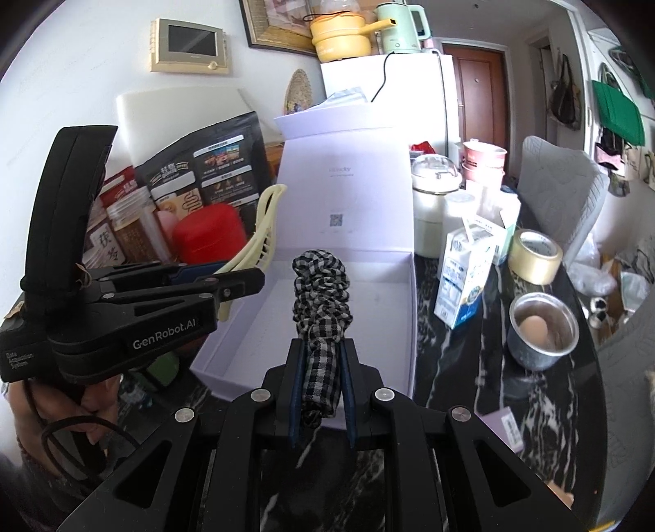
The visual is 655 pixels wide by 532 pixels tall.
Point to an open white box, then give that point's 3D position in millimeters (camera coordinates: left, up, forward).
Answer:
(392, 286), at (-103, -10, 358)

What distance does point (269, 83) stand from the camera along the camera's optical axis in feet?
2.03

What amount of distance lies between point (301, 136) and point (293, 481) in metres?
0.51

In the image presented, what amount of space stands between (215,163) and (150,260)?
19.5cm

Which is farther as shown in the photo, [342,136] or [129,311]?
[342,136]

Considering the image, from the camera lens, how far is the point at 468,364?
24.0cm

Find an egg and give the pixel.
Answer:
(540, 330)

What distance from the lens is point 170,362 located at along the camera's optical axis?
0.918 ft

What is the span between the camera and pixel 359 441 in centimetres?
6.0

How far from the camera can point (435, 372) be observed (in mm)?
244

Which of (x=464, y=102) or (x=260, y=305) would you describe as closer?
(x=260, y=305)

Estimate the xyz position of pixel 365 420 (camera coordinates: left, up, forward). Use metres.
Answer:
(-0.013, -0.042, 0.066)

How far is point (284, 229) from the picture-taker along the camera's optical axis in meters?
0.38

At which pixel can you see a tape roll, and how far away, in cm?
(536, 255), 28.5 cm

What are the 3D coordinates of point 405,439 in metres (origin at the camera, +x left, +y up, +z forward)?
(-0.022, -0.042, 0.053)

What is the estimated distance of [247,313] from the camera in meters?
0.34

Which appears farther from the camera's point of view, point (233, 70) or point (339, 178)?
point (233, 70)

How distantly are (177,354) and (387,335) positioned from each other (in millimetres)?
288

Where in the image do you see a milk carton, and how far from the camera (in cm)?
(466, 282), 23.8 cm

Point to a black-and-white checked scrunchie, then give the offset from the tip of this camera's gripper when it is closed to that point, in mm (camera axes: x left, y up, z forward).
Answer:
(321, 294), offset (1, 28, 2)

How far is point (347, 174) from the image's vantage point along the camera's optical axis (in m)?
0.37

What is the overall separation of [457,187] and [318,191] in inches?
8.53

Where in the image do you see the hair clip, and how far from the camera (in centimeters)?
(262, 229), 18.1 centimeters
